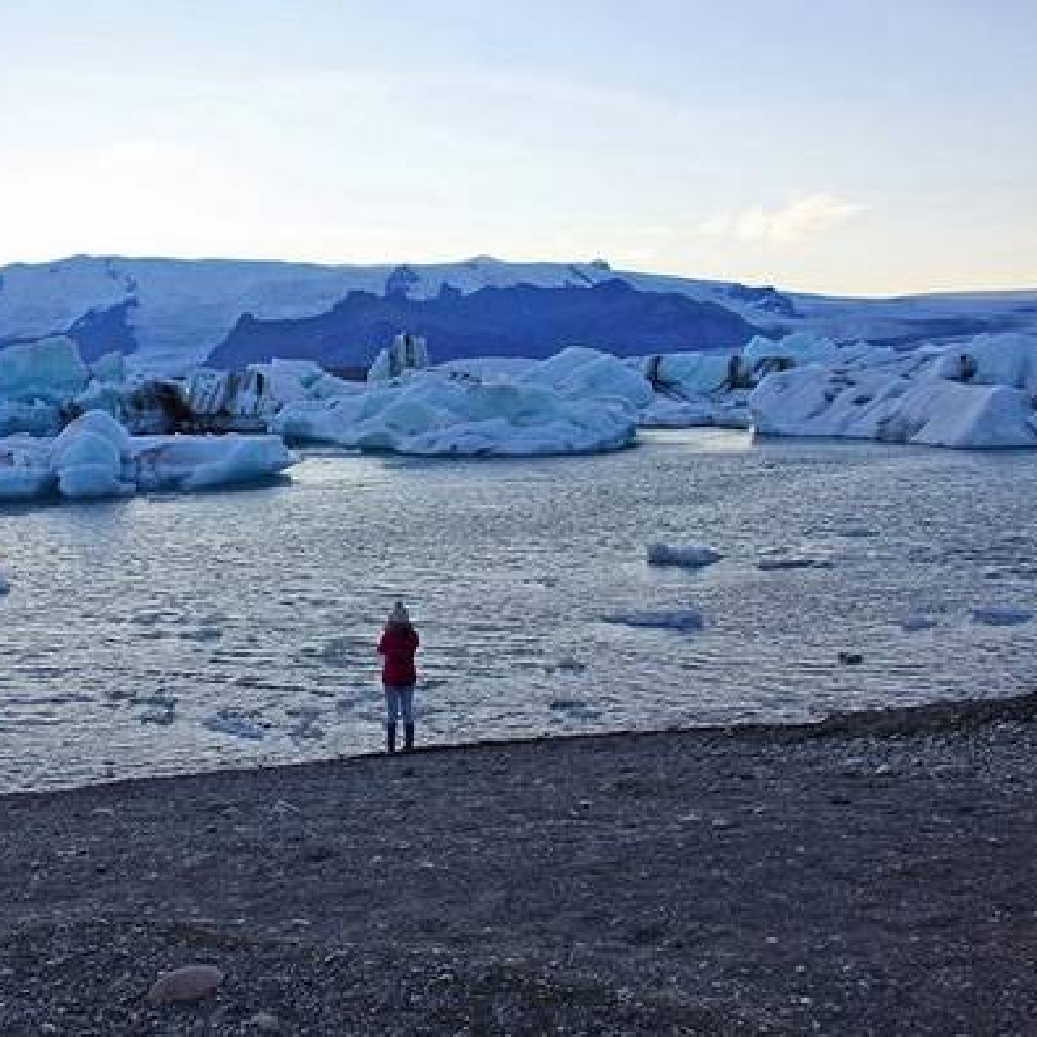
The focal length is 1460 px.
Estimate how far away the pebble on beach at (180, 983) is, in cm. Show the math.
Endpoints: (149, 988), (223, 982)
Real span ≈ 23.5 cm
Span in pixels = √((223 − 149)² + (988 − 982)²) = 74 px
Distance = focal length × real span ÷ span in pixels = 1460 × 23.5 ÷ 74 = 463.6 cm
